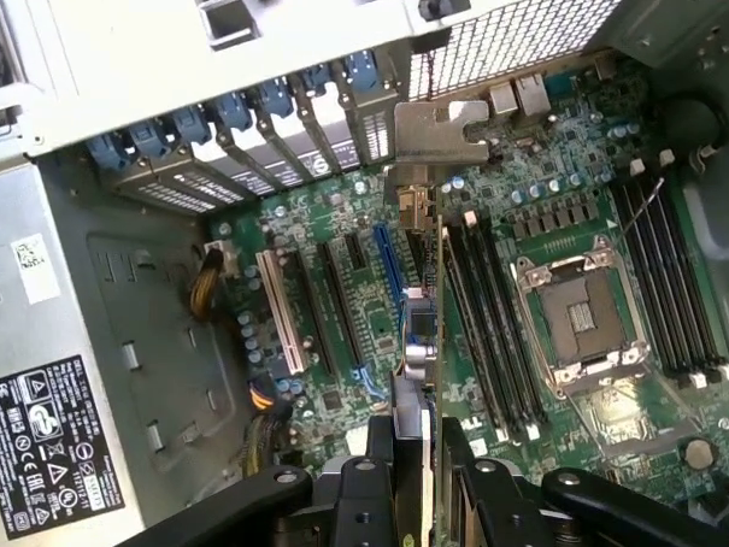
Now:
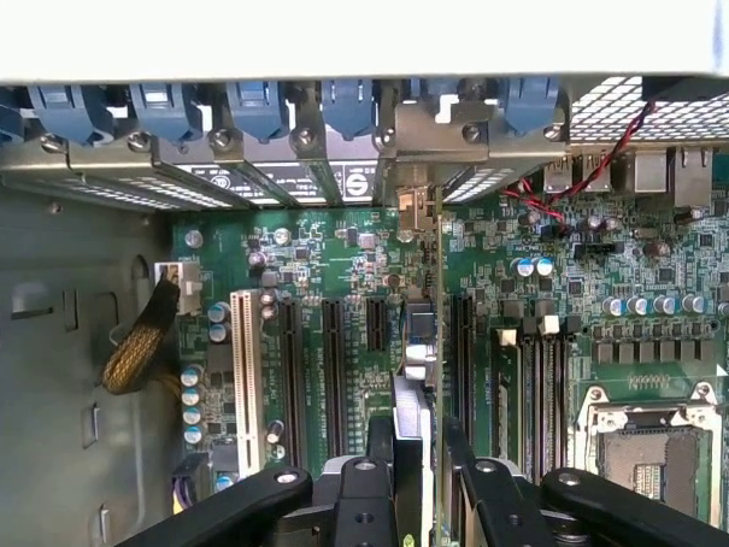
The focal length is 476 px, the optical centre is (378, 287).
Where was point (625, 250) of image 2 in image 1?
[515, 157]
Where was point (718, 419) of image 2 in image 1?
[620, 258]
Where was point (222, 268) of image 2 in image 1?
[247, 243]
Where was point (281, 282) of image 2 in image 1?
[287, 242]
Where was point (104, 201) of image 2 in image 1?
[167, 206]
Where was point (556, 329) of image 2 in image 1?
[474, 219]
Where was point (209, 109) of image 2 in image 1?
[212, 124]
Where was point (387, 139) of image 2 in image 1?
[304, 113]
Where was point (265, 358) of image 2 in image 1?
[289, 295]
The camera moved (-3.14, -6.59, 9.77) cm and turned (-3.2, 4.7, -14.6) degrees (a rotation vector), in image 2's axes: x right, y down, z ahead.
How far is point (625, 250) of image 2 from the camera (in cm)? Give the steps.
Match in image 1: (515, 157)
Lens distortion: small
With the camera's turn undone = (515, 157) rotated by (3.2, -4.7, 14.6) degrees = (507, 165)
Parallax in x = 507 − 625 = -118 px
Pixels from centre = 507 − 378 = 129 px
Depth = (focal length × move right − pixels from centre × move ahead) / parallax = (476 × (-3.14) − 129 × 9.77) / (-118) = (-1494.64 − 1260.33) / (-118) = -2754.97 / (-118) = 23.3 cm
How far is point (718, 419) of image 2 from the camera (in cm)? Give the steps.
Match in image 1: (620, 258)
Lens distortion: small
With the camera's turn undone = (620, 258) rotated by (3.2, -4.7, 14.6) degrees = (576, 288)
Parallax in x = 576 − 718 = -142 px
Pixels from centre = 576 − 378 = 198 px
Depth = (focal length × move right − pixels from centre × move ahead) / parallax = (476 × (-3.14) − 198 × 9.77) / (-142) = (-1494.64 − 1934.46) / (-142) = -3429.1 / (-142) = 24.1 cm
